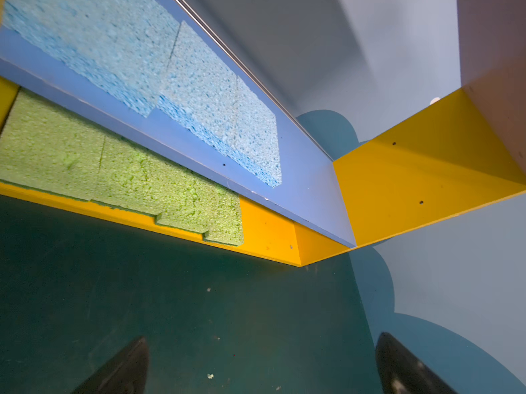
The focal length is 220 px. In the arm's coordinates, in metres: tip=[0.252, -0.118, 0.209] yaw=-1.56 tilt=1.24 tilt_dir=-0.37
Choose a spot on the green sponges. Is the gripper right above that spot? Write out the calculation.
Green sponges: pixel (120, 169)
Where the gripper would land: (96, 366)
Offset right in the picture ~ -0.051 m, ignoring height (the point only appears right of the landing spot because of the viewpoint)
Offset up in the picture ~ 0.169 m
Picture right, in the arm's axes = (cos(yaw), sin(yaw)) = (cos(-1.56), sin(-1.56)) = (0.011, -1.000)
Picture up, in the arm's axes = (-sin(yaw), cos(yaw)) = (1.000, 0.011)
Move = offset right * picture right + offset up * picture up = -0.051 * (0.011, -1.000) + 0.169 * (1.000, 0.011) = (0.168, 0.053) m
New position = tip + move = (0.252, -0.118) + (0.168, 0.053) = (0.420, -0.065) m
Distance to move = sqrt(0.168**2 + 0.053**2) = 0.176 m
Lined up (within 0.02 m)? 0.176 >= 0.02, so no
